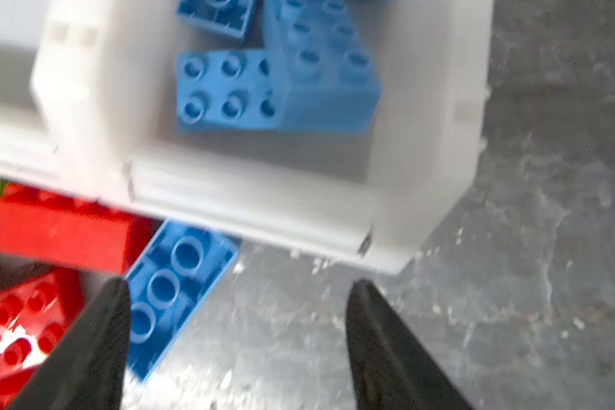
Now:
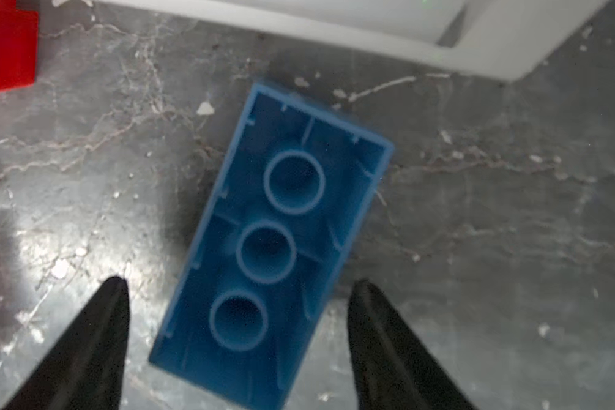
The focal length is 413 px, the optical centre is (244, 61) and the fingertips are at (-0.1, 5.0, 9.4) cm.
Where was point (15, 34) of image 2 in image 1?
[145, 236]
